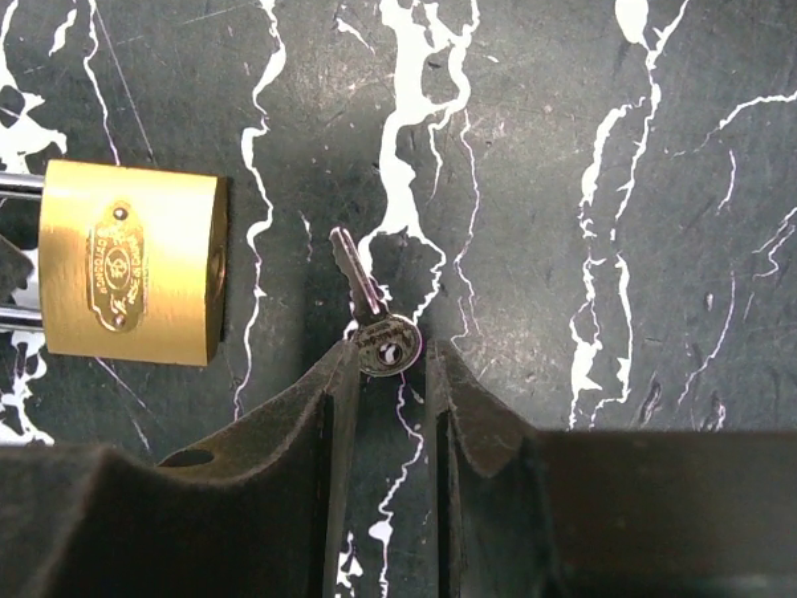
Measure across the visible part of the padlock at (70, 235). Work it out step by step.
True span ≈ 4.6 cm
Edge pixels: (60, 354), (77, 162)
Span in pixels = √((77 - 60)² + (354 - 162)²) = 193 px
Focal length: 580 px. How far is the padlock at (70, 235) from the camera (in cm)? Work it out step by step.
Depth = focal length · true span / span in pixels = 580 · 4.6 / 193 = 13.8 cm
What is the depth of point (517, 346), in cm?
16.5
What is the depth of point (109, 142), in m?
0.145
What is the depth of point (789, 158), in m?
0.158
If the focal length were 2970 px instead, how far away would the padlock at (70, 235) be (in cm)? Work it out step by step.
Depth = focal length · true span / span in pixels = 2970 · 4.6 / 193 = 70.8 cm
